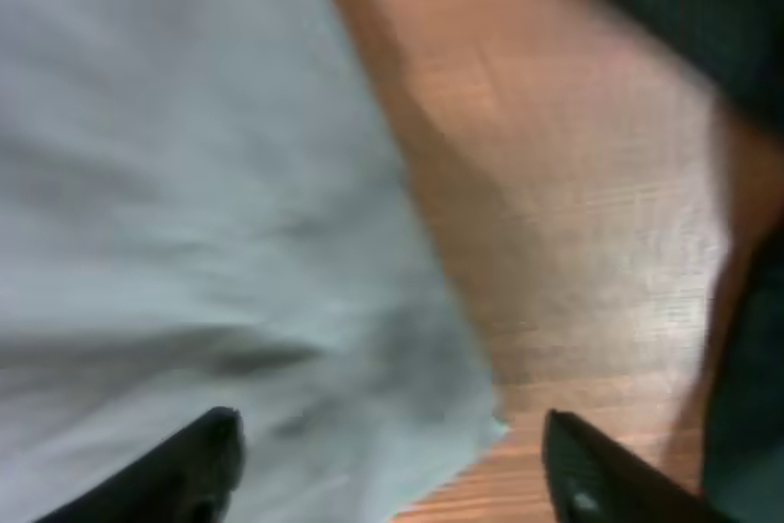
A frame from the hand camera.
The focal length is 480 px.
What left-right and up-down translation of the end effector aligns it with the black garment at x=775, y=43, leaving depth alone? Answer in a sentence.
Centering the claw on the black garment at x=775, y=43 means moving it 9.0cm to the right and 7.0cm up.
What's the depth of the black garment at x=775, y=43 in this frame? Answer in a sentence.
The black garment at x=775, y=43 has a depth from the camera of 11.2cm.
